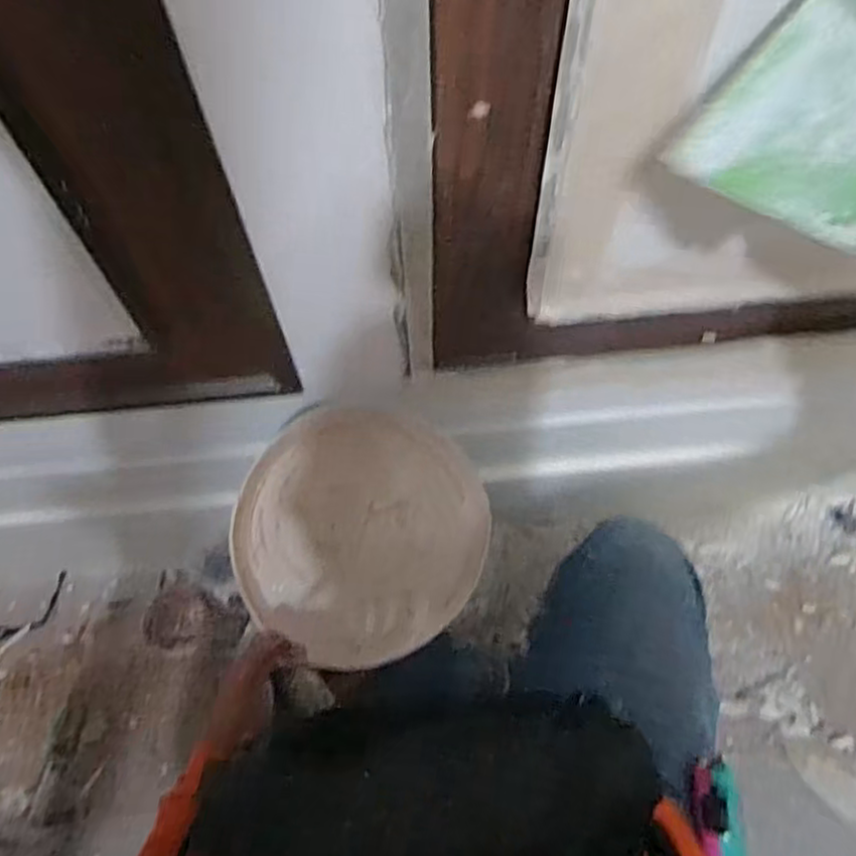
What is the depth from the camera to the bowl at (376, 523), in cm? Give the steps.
Opposite edges: (354, 404), (354, 671)
Real span across the line of sight ≈ 21.9 cm
Span in pixels = 671 − 404 = 267 px
Focal length ≈ 720 px
Distance = focal length × real span ÷ span in pixels = 720 × 21.9 ÷ 267 = 59.1 cm
